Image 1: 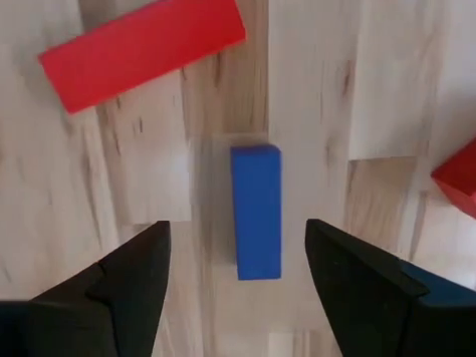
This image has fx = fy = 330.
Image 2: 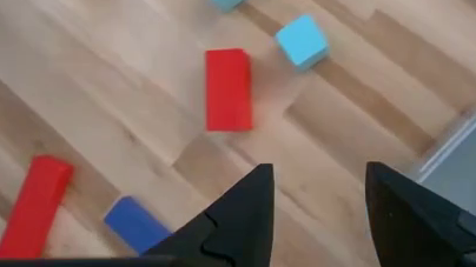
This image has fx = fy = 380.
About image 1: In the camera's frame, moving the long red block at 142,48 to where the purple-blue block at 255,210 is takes 53 mm right, 74 mm down and 31 mm forward.
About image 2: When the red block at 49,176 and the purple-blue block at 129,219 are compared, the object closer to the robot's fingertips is the purple-blue block.
